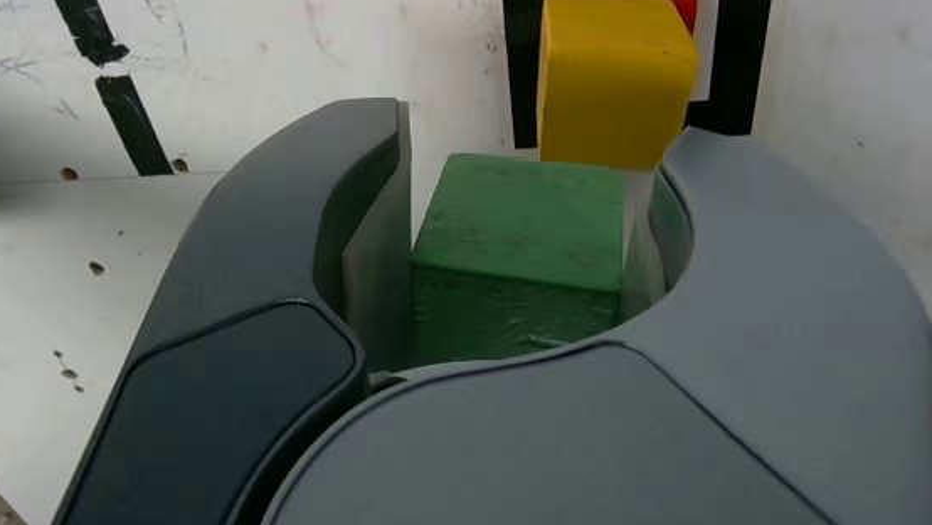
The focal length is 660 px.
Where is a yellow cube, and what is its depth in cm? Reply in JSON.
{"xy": [619, 58], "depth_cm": 18.7}
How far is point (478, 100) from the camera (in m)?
0.28
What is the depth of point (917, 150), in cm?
26.7
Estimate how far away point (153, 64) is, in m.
0.30
